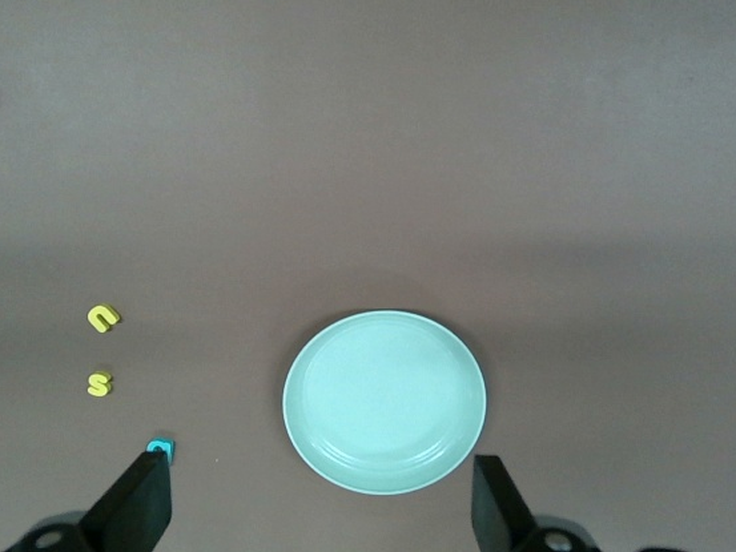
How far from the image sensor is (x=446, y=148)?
0.465m

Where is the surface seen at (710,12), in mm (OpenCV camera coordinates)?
(291, -224, 440)

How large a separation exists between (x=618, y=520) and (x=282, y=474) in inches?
14.54

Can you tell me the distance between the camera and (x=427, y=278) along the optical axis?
0.495 m

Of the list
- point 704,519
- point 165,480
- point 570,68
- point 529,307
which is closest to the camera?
point 165,480

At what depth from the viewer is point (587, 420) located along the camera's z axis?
0.532 meters

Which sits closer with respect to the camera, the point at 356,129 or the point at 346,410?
the point at 356,129

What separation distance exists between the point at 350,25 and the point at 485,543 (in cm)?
42.0

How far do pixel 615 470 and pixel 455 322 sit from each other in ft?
0.795

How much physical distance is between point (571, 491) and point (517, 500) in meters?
0.500

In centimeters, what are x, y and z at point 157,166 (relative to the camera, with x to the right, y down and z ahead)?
(-19.3, -10.0, 46.8)

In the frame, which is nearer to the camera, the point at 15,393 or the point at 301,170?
the point at 301,170

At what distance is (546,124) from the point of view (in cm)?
46.1

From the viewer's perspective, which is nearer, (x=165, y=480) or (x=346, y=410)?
(x=165, y=480)

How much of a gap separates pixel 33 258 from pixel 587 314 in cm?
54.0

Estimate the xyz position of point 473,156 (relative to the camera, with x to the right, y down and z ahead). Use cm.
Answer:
(9.5, -10.8, 46.7)

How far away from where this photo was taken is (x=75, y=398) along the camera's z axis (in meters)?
0.525

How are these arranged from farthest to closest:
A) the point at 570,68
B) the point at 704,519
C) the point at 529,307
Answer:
the point at 704,519, the point at 529,307, the point at 570,68

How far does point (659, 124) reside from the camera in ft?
1.515

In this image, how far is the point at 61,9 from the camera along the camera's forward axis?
43.5cm

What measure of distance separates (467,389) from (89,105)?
440 millimetres

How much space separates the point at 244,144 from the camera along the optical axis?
0.463 m

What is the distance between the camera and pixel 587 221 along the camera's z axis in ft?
1.582
